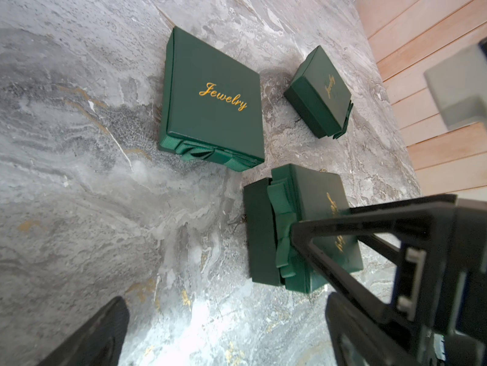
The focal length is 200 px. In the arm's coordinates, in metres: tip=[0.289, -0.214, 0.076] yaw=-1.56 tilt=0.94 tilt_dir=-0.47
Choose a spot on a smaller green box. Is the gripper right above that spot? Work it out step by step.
Smaller green box: pixel (318, 91)
Spot straight below the gripper: (179, 289)
Error right in the picture ≈ 0.146 m
Error up in the picture ≈ 0.199 m
Picture right, in the arm's axes = (cos(yaw), sin(yaw)) = (cos(-1.56), sin(-1.56)) = (0.011, -1.000)
Picture up, in the arm's axes = (-sin(yaw), cos(yaw)) = (1.000, 0.011)
Move = error right · picture right + error up · picture up = 0.146 · (0.011, -1.000) + 0.199 · (1.000, 0.011) = (0.201, -0.144) m
Goal = tip + move = (0.289, -0.214) + (0.201, -0.144) = (0.490, -0.358) m
Length of the move = √(0.201² + (-0.144)²) = 0.247 m
Lined up (within 0.02 m)? 0.247 ≥ 0.02, so no
